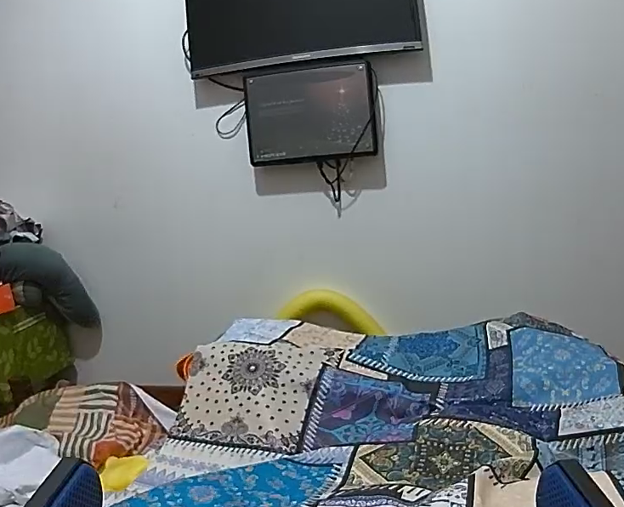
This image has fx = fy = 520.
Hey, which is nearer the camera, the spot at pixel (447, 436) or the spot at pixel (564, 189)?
spot at pixel (447, 436)
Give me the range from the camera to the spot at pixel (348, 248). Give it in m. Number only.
1.69
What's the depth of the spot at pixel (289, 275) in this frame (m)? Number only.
1.74
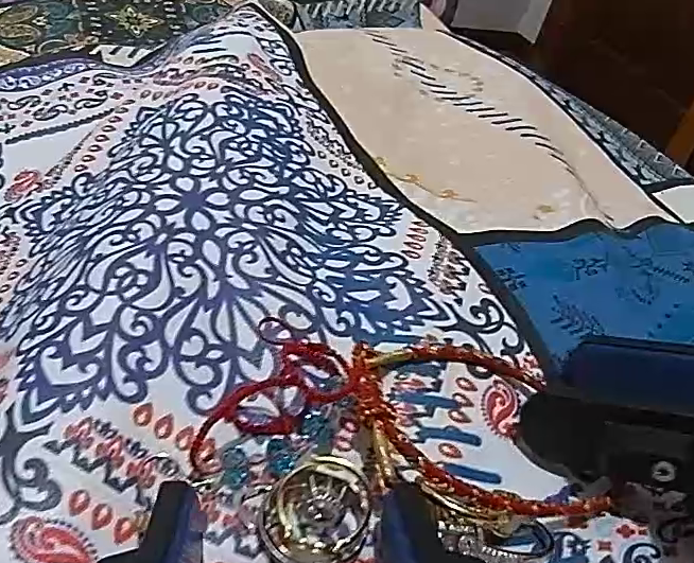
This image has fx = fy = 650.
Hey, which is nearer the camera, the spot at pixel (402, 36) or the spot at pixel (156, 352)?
spot at pixel (156, 352)
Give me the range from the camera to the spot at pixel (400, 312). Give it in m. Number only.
0.17
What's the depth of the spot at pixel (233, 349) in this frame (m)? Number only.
0.15
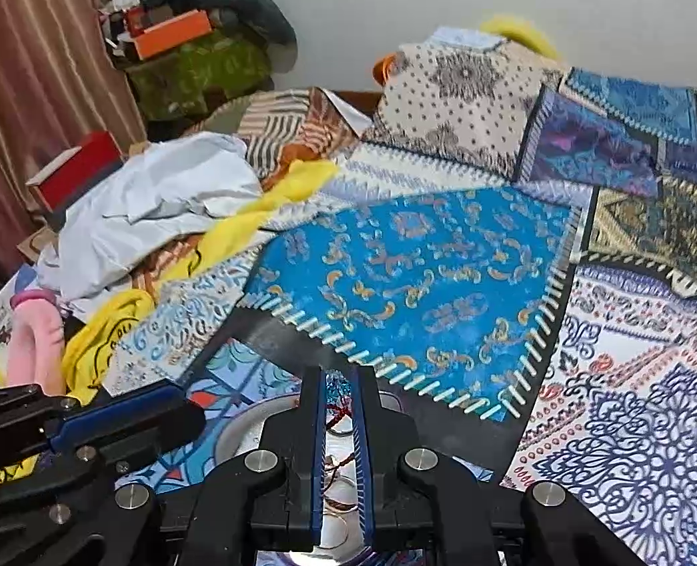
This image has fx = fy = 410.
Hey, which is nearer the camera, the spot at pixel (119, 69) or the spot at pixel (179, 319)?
spot at pixel (179, 319)
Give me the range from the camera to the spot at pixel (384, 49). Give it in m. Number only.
1.38
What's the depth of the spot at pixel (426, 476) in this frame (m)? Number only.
0.07
